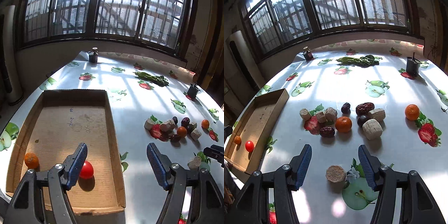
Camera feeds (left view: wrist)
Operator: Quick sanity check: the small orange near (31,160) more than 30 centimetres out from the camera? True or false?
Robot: false
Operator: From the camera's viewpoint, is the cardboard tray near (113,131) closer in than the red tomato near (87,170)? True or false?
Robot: false
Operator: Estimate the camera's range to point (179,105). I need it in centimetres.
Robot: about 38.0 centimetres
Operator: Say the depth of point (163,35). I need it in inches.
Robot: about 41.7 inches
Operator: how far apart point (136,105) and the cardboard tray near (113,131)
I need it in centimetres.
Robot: about 15.8 centimetres
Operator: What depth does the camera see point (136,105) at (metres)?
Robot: about 0.338 metres
